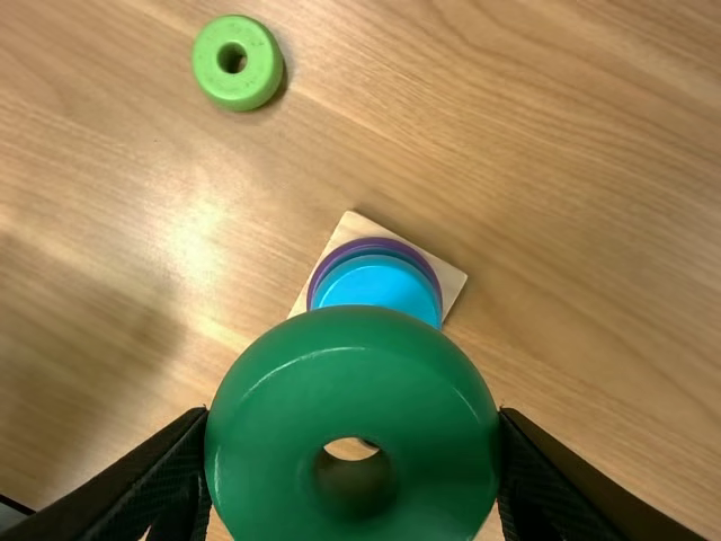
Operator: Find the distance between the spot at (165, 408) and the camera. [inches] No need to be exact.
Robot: Roughly 12in.
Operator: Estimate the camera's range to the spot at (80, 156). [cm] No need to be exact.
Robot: Around 28cm.
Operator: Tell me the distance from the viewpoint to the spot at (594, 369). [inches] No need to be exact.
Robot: 11in, roughly.
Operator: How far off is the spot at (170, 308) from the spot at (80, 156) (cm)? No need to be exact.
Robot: My estimate is 11cm.
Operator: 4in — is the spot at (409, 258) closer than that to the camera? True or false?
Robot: false
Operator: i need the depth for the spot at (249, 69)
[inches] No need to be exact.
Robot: The spot at (249, 69) sits about 10in away.
